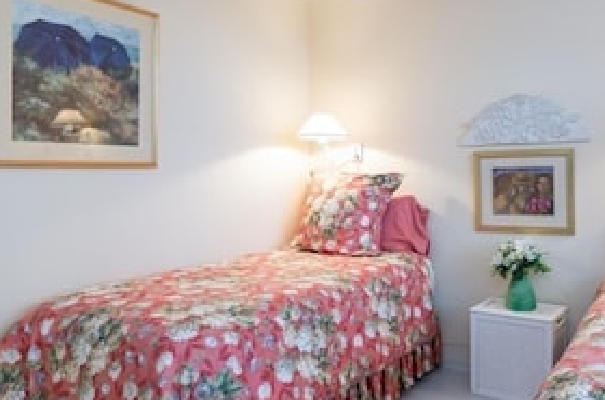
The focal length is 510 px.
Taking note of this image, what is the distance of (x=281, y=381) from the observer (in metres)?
1.92

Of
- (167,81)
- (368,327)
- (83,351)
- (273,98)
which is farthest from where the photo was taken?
(273,98)

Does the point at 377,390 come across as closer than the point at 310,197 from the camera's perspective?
Yes

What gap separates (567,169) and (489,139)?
0.48 m

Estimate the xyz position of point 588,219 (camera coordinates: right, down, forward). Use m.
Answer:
(1.60, 0.11, 2.59)

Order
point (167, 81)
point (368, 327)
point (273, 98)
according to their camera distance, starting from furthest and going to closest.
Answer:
point (273, 98), point (167, 81), point (368, 327)

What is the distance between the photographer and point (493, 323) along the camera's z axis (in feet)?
8.52

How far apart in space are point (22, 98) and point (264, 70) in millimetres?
1438

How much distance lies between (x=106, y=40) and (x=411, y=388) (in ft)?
7.74

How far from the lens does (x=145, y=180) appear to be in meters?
2.79

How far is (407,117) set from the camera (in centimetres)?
325

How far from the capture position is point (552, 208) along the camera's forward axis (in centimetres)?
272

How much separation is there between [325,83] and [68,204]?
185 cm

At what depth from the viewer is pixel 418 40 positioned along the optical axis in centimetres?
318

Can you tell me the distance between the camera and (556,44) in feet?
8.72

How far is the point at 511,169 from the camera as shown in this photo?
2.86 m

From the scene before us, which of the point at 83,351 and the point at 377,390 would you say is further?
the point at 377,390

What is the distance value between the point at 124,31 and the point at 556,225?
8.06ft

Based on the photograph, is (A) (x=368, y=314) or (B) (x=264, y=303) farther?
(A) (x=368, y=314)

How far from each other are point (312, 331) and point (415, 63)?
190 cm

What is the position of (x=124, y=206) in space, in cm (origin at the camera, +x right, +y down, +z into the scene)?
(-81, 2, 269)

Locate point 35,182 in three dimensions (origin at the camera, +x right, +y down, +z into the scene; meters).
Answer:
(-1.05, -0.08, 2.39)

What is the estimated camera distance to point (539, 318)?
2.43 metres
